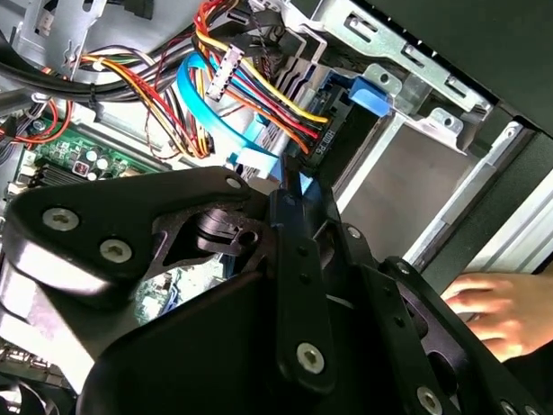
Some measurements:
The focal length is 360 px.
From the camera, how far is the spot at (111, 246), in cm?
Approx. 7.1 cm
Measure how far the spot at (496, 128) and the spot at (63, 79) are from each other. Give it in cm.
Approx. 24.0 cm
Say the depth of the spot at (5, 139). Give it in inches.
Approx. 9.3 in
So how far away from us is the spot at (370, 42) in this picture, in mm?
Approx. 128 mm
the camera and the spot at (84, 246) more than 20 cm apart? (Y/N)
N
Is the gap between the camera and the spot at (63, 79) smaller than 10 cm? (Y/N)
N
